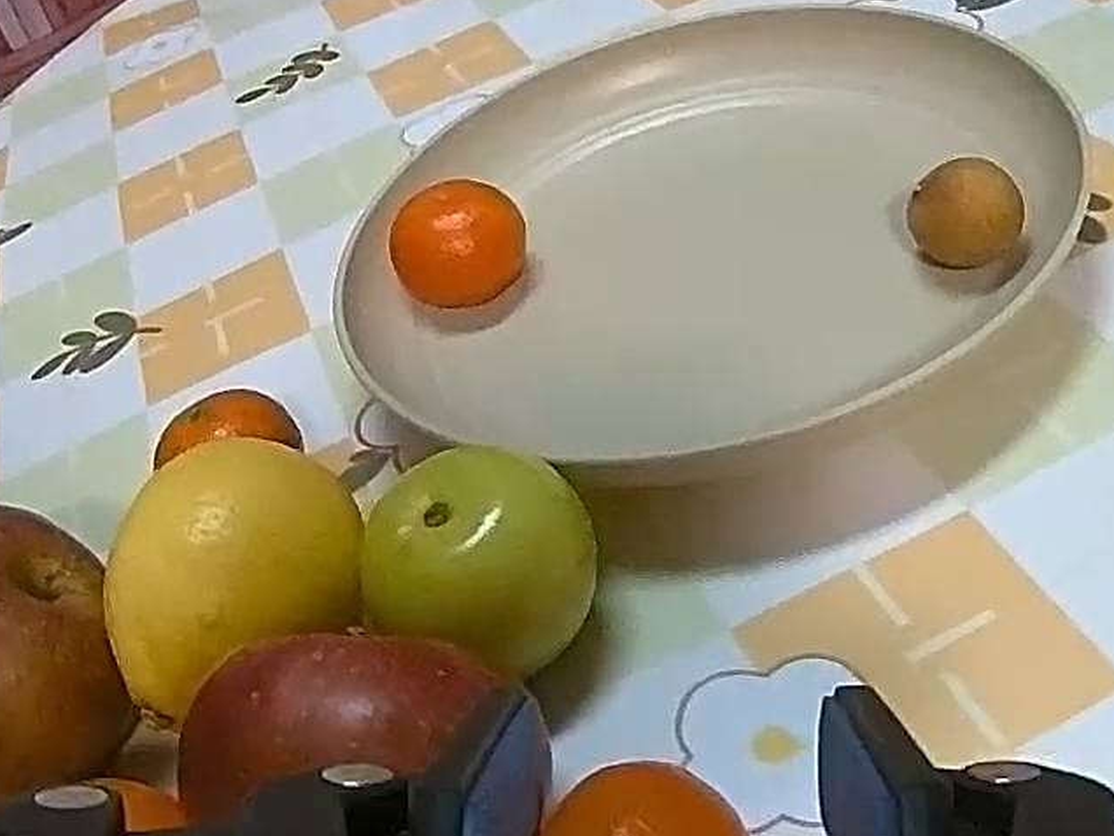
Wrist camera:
A horizontal scan of the image sees the small brown fruit at (x=964, y=212) before the small tangerine at (x=461, y=242). At which edge, left or right, does the scan finish?
left

A vertical partition drawn in the image halfway between the small tangerine at (x=461, y=242) and the small brown fruit at (x=964, y=212) splits the picture in two. Which part holds the small tangerine at (x=461, y=242): left or right?
left

